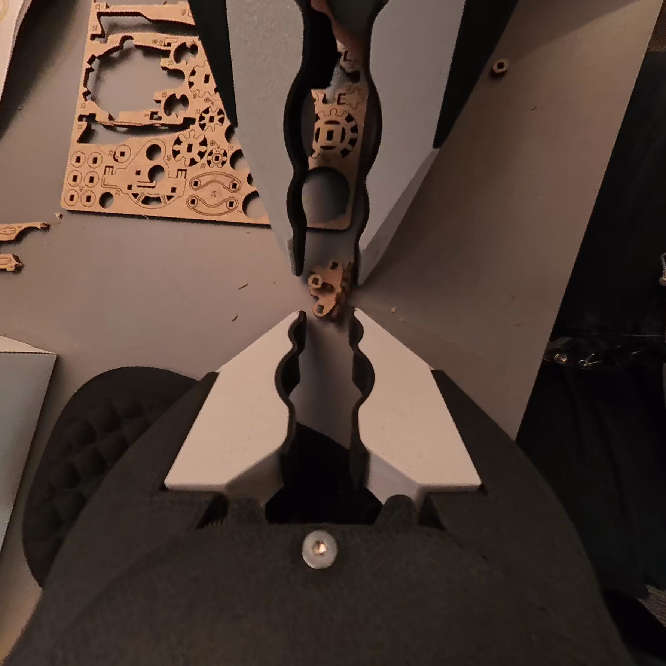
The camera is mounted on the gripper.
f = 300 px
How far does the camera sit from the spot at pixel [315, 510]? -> The depth is 5.5 inches.
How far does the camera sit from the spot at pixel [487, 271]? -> The depth is 5.8 inches.
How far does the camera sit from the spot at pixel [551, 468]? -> The depth is 10.0 inches.
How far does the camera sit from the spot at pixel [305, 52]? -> The depth is 3.8 inches.
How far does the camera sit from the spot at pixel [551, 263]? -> The depth is 5.7 inches.
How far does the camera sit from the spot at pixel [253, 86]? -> The depth is 4.1 inches.
